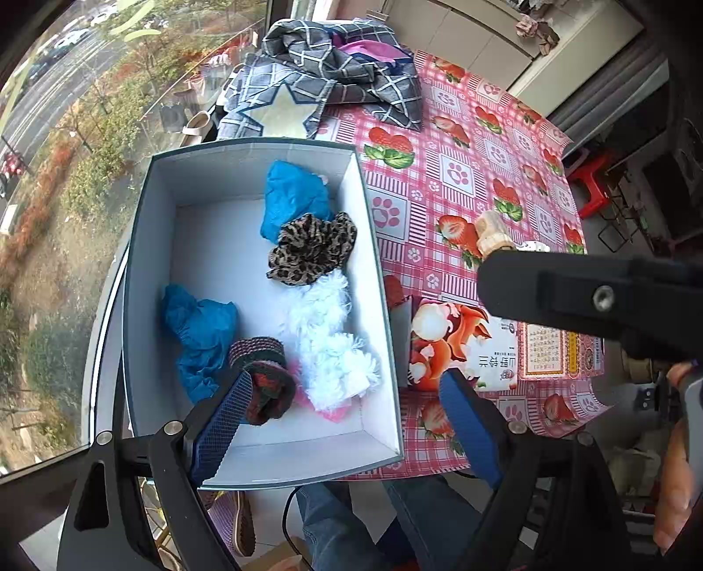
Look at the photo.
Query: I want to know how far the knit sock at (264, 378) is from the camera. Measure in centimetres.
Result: That's 19.1 centimetres.
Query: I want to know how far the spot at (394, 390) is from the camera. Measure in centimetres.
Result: That's 19.2 centimetres.
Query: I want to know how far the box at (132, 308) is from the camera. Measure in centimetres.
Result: That's 16.0 centimetres.
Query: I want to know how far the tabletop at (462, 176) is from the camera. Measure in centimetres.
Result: That's 39.0 centimetres.
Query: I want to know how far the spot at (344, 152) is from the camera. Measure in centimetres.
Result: That's 23.8 centimetres.
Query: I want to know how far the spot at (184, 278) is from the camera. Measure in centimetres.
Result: That's 25.6 centimetres.
